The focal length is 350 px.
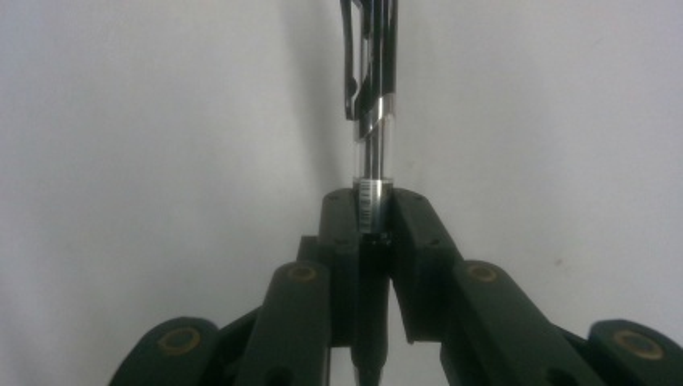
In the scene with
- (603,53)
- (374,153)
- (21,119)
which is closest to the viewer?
(374,153)

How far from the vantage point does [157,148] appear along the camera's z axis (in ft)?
0.40

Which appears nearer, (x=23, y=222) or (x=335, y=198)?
(x=335, y=198)

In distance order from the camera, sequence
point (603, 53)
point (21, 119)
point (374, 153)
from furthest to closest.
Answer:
point (603, 53) → point (21, 119) → point (374, 153)

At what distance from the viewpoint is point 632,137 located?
15.9cm

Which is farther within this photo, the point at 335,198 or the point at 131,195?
the point at 131,195

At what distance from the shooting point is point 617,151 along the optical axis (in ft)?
0.52

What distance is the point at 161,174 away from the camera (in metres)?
0.12

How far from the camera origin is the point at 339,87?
0.13m

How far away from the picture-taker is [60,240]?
118 mm

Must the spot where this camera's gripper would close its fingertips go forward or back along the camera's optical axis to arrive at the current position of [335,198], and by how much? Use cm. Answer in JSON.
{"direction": "back", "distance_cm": 1.9}

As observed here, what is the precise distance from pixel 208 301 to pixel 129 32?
9.9 centimetres

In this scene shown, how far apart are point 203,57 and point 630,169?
0.19 meters

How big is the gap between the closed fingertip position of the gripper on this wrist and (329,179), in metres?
0.03

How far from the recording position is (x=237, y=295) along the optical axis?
0.13 m

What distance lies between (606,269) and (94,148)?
21.5 cm

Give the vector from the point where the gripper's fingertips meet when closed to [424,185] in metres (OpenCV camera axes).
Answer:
(0.025, -0.012, 0.028)

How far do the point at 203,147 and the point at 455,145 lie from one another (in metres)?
0.10

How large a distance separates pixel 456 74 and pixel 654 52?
10.1 cm

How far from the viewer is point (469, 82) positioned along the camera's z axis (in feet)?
0.47

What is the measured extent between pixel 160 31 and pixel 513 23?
14.0cm

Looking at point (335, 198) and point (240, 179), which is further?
point (240, 179)

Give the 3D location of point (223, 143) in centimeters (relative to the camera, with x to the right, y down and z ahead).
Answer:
(-4.2, -1.8, 12.7)

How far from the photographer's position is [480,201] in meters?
0.14

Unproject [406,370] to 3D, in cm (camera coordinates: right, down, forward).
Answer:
(2.6, 6.9, 13.7)

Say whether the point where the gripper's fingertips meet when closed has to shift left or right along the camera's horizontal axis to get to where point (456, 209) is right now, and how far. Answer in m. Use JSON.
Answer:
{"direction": "right", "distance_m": 0.039}

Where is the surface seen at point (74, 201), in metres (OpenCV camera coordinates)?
(-0.091, 0.003, 0.119)
